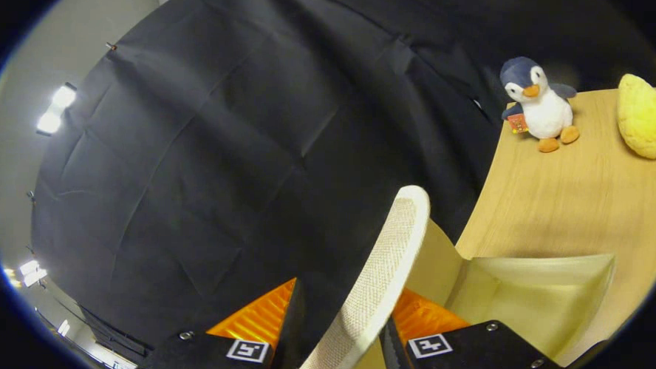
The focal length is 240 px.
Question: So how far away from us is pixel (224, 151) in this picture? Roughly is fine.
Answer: 68 centimeters

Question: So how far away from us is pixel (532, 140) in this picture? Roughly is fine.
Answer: 41 centimeters

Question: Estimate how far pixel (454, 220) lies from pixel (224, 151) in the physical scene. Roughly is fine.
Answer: 95 centimeters

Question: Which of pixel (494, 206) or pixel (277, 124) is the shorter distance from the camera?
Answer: pixel (494, 206)

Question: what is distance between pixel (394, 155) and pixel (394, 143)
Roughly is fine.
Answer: 5 centimeters

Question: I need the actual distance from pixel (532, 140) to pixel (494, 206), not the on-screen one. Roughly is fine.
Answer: 21 centimeters

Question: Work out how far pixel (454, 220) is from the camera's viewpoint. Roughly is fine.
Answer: 94 centimeters

